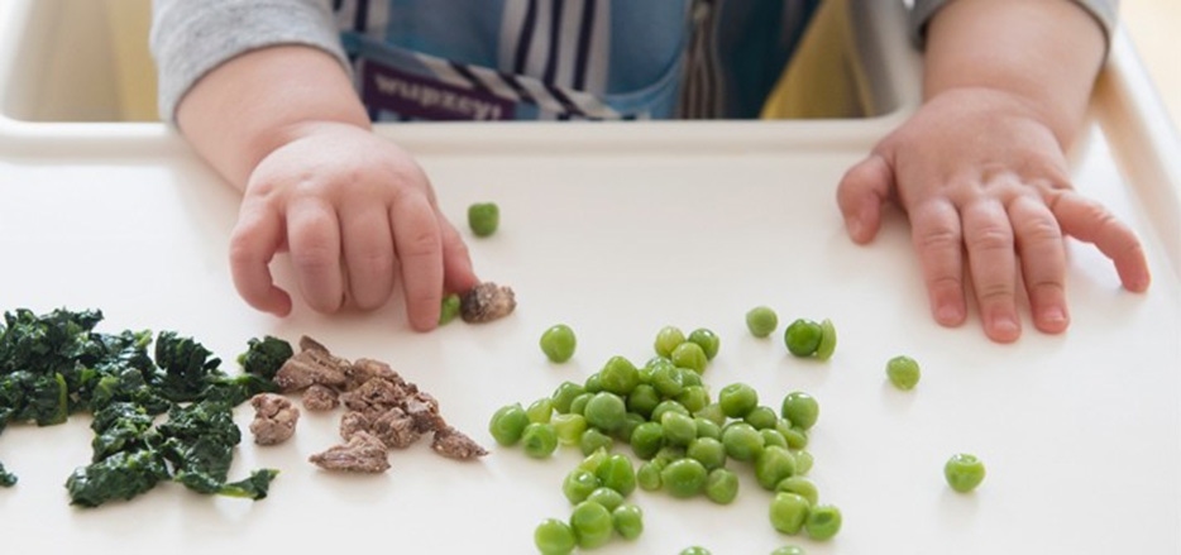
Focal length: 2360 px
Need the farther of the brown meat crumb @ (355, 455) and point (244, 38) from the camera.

point (244, 38)

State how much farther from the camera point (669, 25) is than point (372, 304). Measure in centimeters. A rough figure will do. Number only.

16

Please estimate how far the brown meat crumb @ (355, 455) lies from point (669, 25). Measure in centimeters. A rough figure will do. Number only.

26

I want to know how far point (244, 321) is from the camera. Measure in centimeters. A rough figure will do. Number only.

60

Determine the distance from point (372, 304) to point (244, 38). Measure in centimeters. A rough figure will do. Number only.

11

